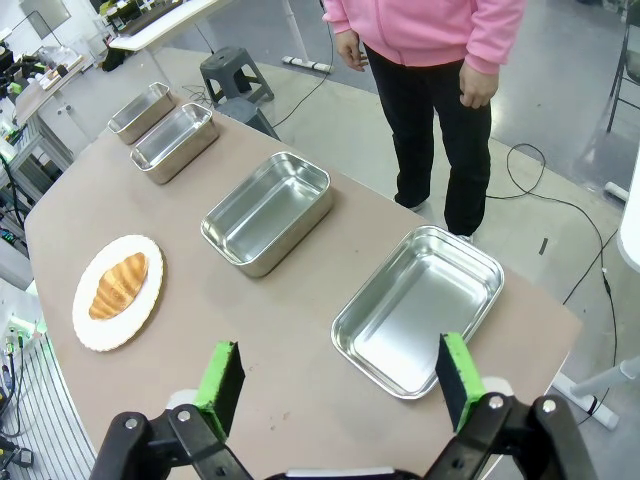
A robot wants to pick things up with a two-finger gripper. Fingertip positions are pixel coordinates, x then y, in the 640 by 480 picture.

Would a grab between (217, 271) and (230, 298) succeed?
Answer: No

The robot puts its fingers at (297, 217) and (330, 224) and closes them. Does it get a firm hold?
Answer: Yes

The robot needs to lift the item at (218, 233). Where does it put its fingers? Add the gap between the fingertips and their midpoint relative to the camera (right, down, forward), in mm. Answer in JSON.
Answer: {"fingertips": [[212, 263], [233, 244]], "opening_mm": 42, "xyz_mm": [-143, 9, 518]}

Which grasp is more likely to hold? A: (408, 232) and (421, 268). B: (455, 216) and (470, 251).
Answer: A

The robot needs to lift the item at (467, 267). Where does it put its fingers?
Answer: [[464, 322], [481, 339]]

